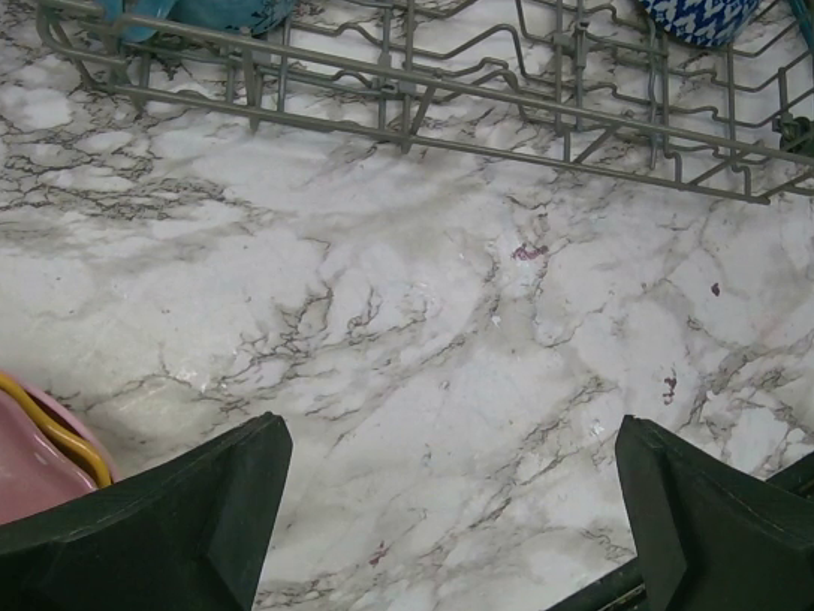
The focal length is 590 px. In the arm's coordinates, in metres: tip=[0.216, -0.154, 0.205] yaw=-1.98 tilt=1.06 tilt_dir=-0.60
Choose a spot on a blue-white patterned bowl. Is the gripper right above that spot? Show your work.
Blue-white patterned bowl: at (698, 17)
Going straight down, the gripper lands at: (355, 442)
Gap right in the image ≈ 0.222 m
Gap up in the image ≈ 0.293 m
Image right, in the arm's axes = (cos(yaw), sin(yaw)) = (cos(-1.98), sin(-1.98)) = (-0.398, -0.917)
Image up, in the arm's axes = (-sin(yaw), cos(yaw)) = (0.917, -0.398)
Move = gap right * image right + gap up * image up = 0.222 * (-0.398, -0.917) + 0.293 * (0.917, -0.398) = (0.180, -0.320) m
Target = tip + move = (0.216, -0.154) + (0.180, -0.320) = (0.396, -0.474) m
Length of the move = sqrt(0.180^2 + (-0.320)^2) = 0.367 m
Lined up (within 0.02 m)? 0.367 >= 0.02, so no
